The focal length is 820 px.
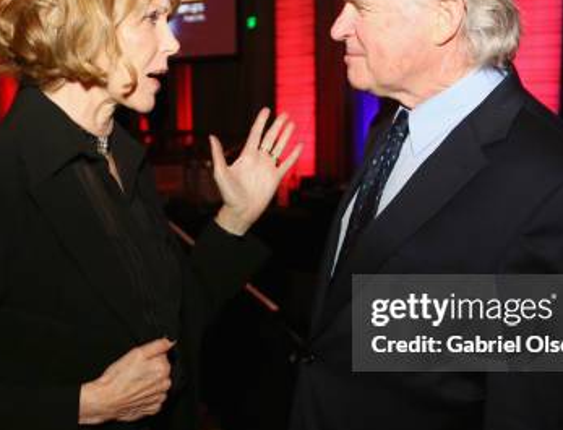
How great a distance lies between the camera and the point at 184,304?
1.68 meters

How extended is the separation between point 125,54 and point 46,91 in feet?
0.55

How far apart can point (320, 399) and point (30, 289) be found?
1.84 ft

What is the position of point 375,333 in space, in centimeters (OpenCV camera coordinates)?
(16, 20, 140)

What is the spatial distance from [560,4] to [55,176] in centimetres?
729

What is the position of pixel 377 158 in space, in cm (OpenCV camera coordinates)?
(19, -11, 164)

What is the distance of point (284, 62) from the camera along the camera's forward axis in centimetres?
1154

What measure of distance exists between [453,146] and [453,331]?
1.00 ft

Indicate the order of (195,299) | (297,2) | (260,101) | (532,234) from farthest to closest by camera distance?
(260,101), (297,2), (195,299), (532,234)

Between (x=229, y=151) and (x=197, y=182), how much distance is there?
72.1 inches

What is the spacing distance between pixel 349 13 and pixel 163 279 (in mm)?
612

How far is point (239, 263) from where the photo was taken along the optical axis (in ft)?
6.16

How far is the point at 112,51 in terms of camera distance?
1.44 meters

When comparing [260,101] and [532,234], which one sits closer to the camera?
[532,234]

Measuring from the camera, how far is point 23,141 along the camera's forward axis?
1.39m

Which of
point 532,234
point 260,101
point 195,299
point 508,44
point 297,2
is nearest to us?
point 532,234

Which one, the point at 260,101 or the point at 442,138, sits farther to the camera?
the point at 260,101

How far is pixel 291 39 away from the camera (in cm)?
1141

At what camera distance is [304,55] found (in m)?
11.3

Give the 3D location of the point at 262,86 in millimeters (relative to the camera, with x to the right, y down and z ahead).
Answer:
(-317, -2077, 13298)

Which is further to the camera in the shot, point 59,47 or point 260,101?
point 260,101

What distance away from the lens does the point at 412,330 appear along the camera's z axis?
1352 mm

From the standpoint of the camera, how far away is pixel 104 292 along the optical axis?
1.38 m
